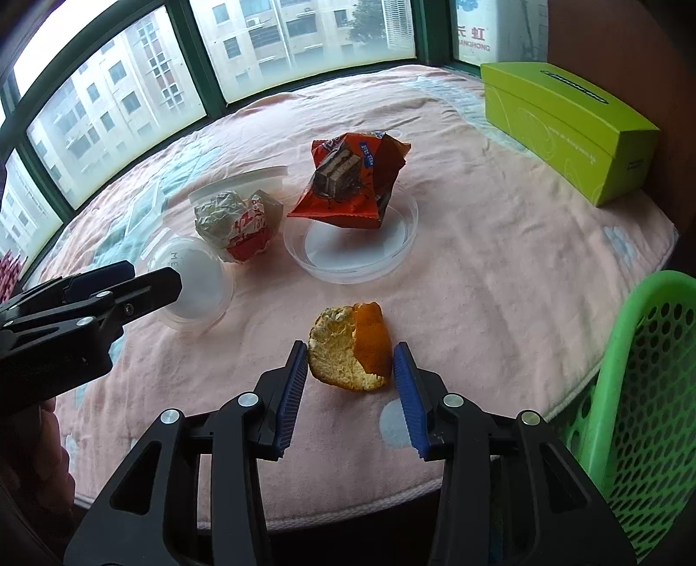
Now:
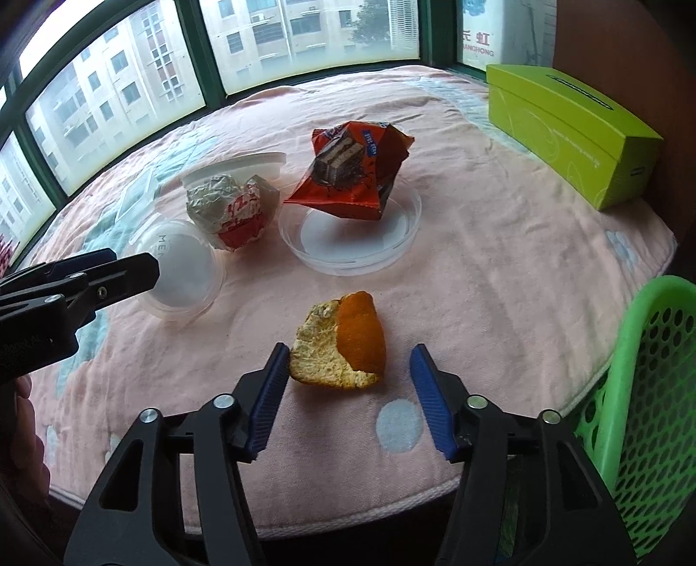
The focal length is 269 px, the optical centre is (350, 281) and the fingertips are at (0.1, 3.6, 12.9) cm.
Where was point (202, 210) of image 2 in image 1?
[210, 227]
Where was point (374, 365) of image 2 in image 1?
[384, 368]
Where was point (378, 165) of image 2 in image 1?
[375, 176]
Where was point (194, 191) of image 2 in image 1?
[201, 208]
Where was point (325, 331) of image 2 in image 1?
[334, 334]
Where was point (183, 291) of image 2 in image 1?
[196, 303]
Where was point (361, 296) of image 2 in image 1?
[373, 306]
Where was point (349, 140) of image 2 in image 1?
[346, 152]
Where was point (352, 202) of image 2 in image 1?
[351, 214]
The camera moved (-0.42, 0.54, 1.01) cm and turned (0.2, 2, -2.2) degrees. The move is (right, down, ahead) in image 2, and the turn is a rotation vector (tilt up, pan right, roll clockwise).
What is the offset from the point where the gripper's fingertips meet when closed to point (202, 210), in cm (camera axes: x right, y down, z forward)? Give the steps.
In image 1: (210, 227)
Lens distortion: too large to triangulate
Depth ~ 14.4 cm
Right of the camera ~ -9.2 cm
Down from the camera ~ -4.4 cm
From the fingertips = (right, down, depth) - fingertips = (-9.2, -4.4, 14.4) - (0.1, 3.6, 12.9) = (-9.3, -8.0, 1.5) cm
Would the fingertips close on that exact spot? no
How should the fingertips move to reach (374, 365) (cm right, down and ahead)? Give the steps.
In image 1: (384, 368)
Lens distortion: small
Corrected for the turn = (384, 368) rotated by (-0.2, -2, 2.2) degrees = (371, 370)
Shift in y = 370 - 365 = 5 px, too small to triangulate
Depth ~ 11.0 cm
Right of the camera ~ 1.0 cm
Down from the camera ~ 3.6 cm
From the fingertips = (right, down, depth) - fingertips = (1.0, 3.6, 11.0) - (0.1, 3.6, 12.9) = (0.9, 0.0, -1.9) cm
Would the fingertips close on that exact spot? yes
